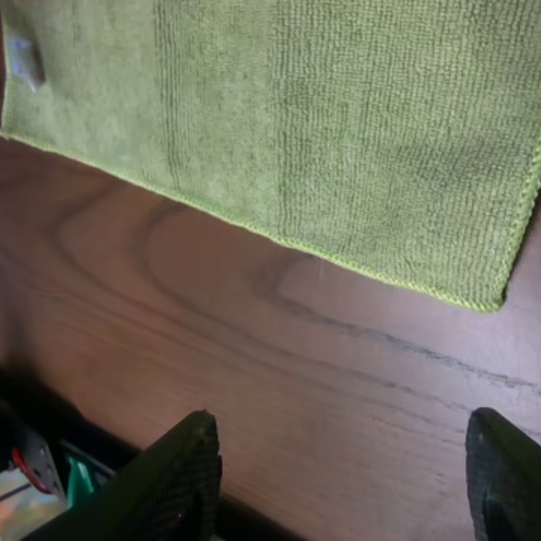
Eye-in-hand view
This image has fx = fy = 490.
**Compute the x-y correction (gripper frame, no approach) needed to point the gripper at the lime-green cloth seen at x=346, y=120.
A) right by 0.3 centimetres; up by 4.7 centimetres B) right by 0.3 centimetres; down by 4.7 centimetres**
A

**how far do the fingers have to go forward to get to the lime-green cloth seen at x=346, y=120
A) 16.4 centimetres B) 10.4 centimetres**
B

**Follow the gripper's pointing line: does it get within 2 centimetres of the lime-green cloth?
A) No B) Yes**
A

